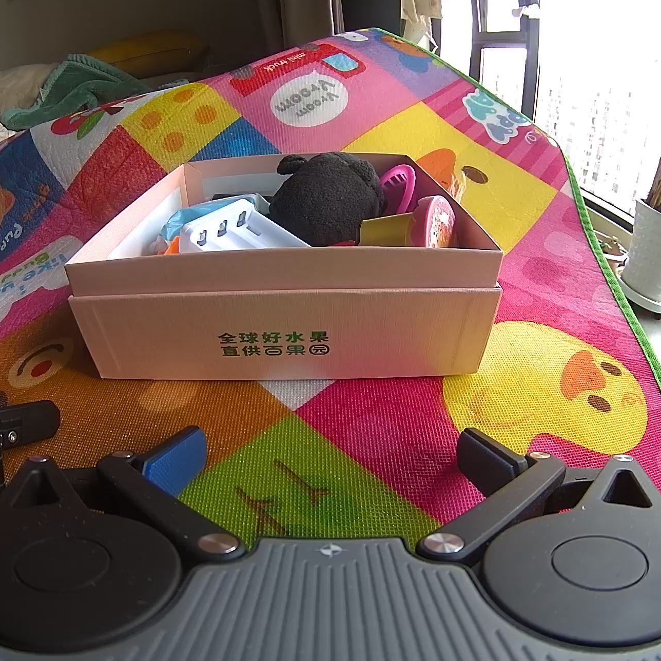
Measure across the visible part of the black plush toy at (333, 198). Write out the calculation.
Real size ≈ 7.5 cm
Edges: (270, 203), (383, 195)
Size in pixels = √((383 − 270)² + (203 − 195)²) = 113 px
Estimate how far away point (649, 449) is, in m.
0.14
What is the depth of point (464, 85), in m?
0.42
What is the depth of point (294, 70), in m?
0.36
